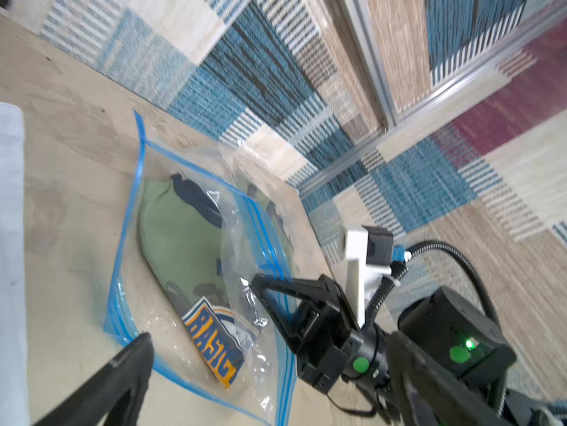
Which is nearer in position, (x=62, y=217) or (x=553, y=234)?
(x=62, y=217)

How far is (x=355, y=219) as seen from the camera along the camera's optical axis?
2.669ft

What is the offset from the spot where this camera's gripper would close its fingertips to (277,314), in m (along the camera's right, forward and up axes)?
(-0.003, 0.154, -0.051)

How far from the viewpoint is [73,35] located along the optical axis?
0.324 m

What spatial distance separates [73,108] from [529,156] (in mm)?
937

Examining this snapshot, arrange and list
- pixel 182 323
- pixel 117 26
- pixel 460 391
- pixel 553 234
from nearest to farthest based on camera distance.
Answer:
pixel 460 391 < pixel 182 323 < pixel 117 26 < pixel 553 234

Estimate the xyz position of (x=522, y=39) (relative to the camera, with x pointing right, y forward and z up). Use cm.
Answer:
(62.9, 64.6, 42.7)

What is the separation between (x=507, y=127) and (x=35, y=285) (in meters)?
0.951

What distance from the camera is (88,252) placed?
0.233 m

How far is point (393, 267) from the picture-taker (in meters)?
0.242

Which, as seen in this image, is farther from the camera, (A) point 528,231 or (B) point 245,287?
(A) point 528,231

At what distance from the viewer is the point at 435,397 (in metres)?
0.074

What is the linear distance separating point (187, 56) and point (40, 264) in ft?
1.227

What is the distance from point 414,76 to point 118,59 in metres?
0.686

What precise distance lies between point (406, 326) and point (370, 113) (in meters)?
0.619

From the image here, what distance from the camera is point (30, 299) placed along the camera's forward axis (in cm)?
18.2

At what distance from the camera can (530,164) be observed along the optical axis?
60.9cm

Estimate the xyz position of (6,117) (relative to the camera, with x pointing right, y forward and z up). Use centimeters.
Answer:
(-27.4, 21.9, 8.8)

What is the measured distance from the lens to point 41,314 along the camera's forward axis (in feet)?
0.605

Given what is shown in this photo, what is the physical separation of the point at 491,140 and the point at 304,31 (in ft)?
1.881

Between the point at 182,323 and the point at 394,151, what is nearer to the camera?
the point at 182,323

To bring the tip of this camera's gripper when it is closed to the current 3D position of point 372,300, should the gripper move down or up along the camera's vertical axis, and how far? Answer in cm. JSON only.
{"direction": "down", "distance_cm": 3.3}

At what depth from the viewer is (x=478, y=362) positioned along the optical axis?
0.220 meters

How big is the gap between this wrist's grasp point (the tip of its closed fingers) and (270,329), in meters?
0.187

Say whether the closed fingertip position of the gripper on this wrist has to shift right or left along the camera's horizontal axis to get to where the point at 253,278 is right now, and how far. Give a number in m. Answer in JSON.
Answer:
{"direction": "left", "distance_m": 0.028}

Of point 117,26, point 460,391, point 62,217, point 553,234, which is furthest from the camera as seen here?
point 553,234

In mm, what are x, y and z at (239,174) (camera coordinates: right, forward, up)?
(-111, 575, 89)
